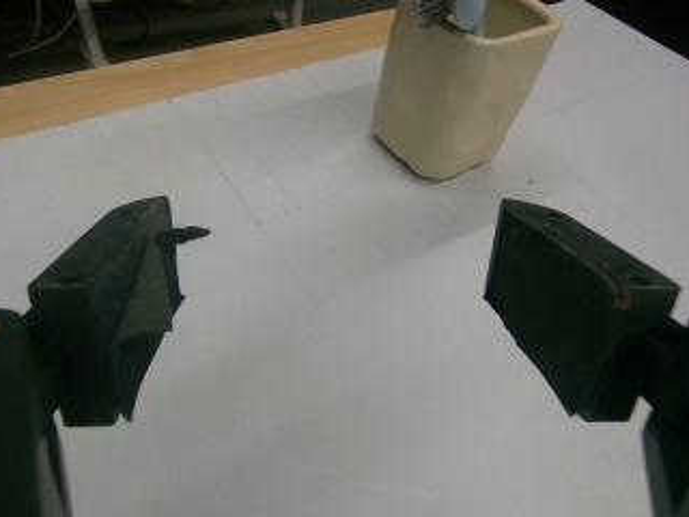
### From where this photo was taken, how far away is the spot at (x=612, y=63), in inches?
19.9

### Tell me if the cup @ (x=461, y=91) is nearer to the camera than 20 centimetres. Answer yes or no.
no

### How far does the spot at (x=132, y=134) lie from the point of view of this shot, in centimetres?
33.3

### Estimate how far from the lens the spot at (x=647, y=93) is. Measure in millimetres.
476

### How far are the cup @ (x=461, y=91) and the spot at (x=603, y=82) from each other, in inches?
11.0

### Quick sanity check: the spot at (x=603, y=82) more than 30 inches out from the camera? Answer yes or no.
no

